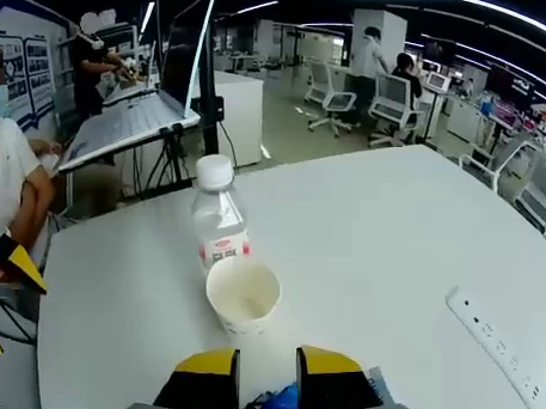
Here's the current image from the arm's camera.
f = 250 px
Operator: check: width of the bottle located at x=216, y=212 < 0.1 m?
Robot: yep
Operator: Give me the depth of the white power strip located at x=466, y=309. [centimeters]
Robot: 28.2 cm
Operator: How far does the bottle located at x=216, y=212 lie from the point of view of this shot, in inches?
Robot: 8.9 in
